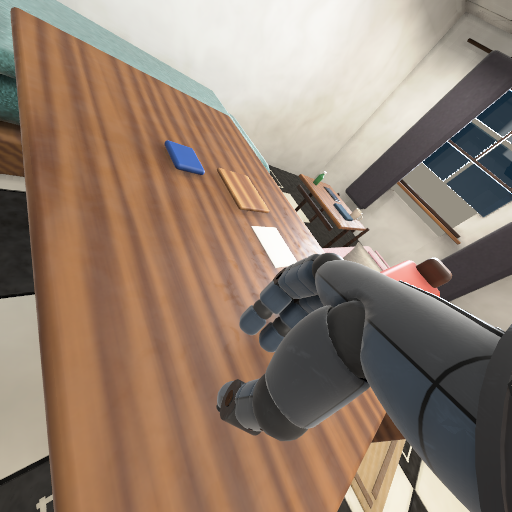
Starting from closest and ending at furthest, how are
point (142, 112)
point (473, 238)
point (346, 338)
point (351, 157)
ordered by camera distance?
point (346, 338), point (142, 112), point (473, 238), point (351, 157)

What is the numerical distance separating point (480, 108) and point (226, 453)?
4.040 meters

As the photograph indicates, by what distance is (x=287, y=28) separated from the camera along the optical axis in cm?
205.3

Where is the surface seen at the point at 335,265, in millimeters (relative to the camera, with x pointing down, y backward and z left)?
(4, -97, -35)

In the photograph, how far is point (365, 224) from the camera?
3.711 metres

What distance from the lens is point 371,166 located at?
343.5 centimetres

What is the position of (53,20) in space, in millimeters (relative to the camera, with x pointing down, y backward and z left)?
(-1179, -1117, 1013)

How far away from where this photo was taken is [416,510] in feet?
4.139

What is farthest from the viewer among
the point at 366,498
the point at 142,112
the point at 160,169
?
the point at 366,498

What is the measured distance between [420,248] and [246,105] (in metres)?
3.017

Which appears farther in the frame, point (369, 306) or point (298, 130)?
point (298, 130)

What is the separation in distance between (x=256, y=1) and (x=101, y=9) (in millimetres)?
1155

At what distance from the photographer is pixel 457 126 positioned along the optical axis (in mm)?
2745

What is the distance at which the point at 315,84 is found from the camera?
2.660 m

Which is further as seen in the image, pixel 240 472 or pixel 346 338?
pixel 240 472

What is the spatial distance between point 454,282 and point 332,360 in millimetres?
3741

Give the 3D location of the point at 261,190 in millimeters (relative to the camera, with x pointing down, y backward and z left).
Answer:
(-219, -748, -18)

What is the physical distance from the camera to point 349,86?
2910mm

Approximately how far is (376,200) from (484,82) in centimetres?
165.2

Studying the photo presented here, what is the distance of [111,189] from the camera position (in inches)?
15.16

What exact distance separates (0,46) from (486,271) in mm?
4165

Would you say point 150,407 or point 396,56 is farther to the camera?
point 396,56

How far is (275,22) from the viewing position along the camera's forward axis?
197.4 centimetres
